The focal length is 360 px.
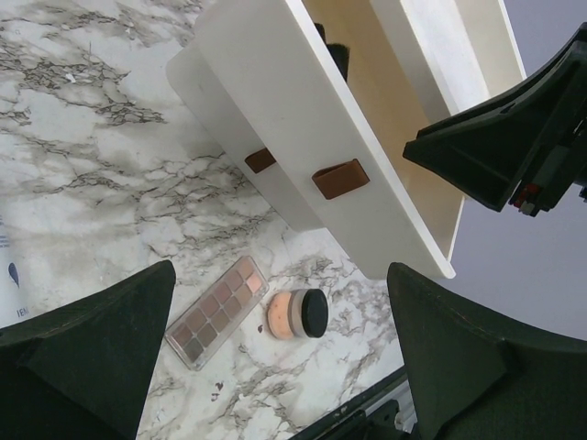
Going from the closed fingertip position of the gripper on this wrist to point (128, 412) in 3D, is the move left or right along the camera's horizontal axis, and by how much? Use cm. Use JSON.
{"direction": "left", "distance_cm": 4.4}

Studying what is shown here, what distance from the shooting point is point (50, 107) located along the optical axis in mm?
301

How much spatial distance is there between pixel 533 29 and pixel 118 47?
2.280 feet

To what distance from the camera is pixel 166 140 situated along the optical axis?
37.8 centimetres

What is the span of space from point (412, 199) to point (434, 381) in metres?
0.305

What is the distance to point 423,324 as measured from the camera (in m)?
0.109

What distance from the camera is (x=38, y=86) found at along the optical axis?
297mm

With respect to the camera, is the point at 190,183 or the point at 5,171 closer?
the point at 5,171

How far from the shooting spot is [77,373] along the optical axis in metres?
0.083

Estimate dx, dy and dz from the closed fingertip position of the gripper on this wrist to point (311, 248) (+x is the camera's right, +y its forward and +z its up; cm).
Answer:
(2.8, 37.3, -1.7)

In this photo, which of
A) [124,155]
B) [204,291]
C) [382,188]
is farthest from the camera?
[204,291]

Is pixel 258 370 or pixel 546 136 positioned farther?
pixel 258 370

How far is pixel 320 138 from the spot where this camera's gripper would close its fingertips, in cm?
12.1

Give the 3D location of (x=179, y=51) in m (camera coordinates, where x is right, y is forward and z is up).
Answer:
(-0.133, 0.405, 0.196)

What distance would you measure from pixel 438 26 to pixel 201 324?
14.40 inches

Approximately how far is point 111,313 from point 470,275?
0.752 m

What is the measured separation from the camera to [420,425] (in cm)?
11.3

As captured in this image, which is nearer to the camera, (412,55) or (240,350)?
(412,55)

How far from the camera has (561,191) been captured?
208mm

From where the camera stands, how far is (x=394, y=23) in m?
0.255

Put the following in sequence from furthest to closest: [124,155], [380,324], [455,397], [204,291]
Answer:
[380,324] > [204,291] > [124,155] > [455,397]

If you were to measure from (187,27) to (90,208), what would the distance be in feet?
0.812

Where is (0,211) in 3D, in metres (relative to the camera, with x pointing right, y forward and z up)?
(-0.223, 0.267, 0.010)

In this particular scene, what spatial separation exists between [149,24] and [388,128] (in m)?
0.281

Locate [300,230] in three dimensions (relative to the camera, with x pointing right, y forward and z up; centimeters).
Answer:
(0.5, 49.7, -0.8)

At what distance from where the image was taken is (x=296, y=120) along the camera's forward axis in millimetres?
238

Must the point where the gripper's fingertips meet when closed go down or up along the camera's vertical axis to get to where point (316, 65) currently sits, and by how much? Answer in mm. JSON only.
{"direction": "up", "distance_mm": 110}
